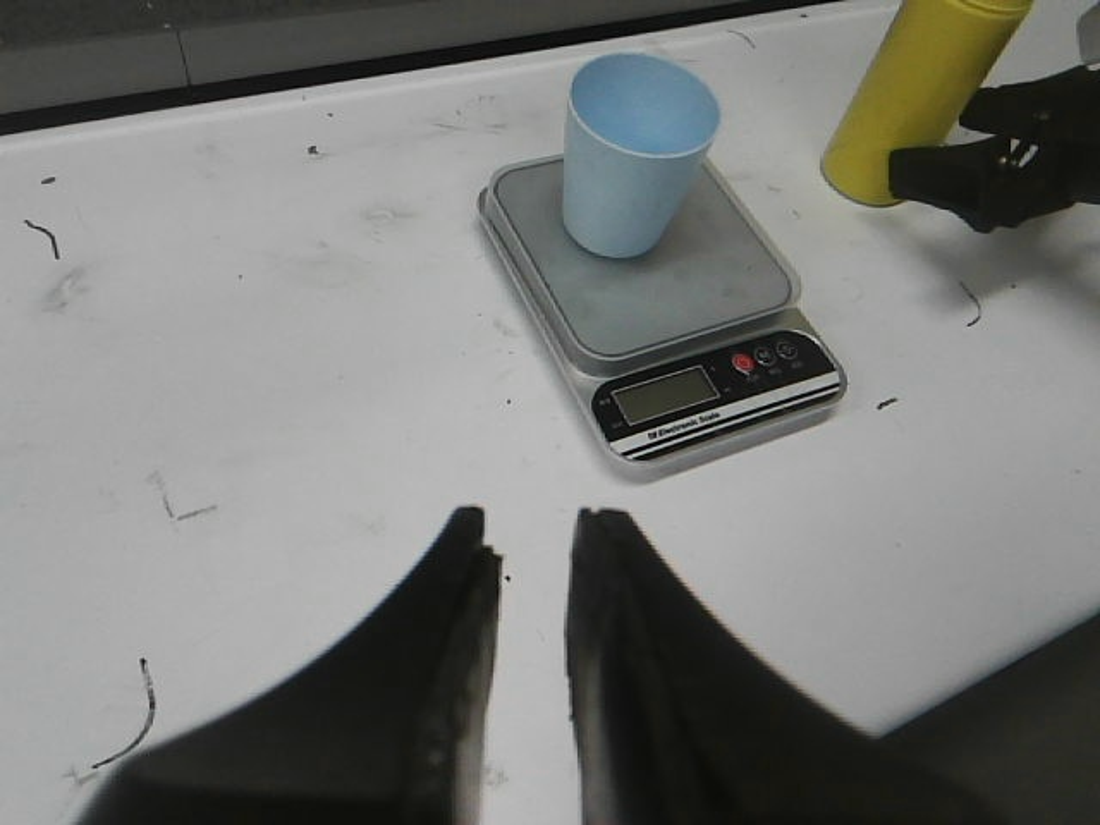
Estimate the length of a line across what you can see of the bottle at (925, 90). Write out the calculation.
Real size ≈ 6.0 cm
Edge pixels: (875, 58), (959, 112)
Apparent size = √((959 − 875)² + (112 − 58)²) = 100 px
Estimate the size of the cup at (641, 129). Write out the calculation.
Real size ≈ 10.1 cm
Edge pixels: (627, 257), (650, 55)
Apparent size = √((650 − 627)² + (257 − 55)²) = 203 px
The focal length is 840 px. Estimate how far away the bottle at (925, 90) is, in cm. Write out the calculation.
Distance from the camera = focal length × real size / apparent size = 840 × 6.0 / 100 = 50.4 cm
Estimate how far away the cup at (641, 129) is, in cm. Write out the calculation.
Distance from the camera = focal length × real size / apparent size = 840 × 10.1 / 203 = 41.8 cm
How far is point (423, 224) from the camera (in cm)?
50.5
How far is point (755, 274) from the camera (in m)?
0.470
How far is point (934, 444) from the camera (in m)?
0.464
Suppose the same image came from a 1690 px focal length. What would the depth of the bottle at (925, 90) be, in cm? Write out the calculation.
Distance from the camera = focal length × real size / apparent size = 1690 × 6.0 / 100 = 101.4 cm
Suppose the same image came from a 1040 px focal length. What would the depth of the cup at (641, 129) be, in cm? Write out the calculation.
Distance from the camera = focal length × real size / apparent size = 1040 × 10.1 / 203 = 51.7 cm
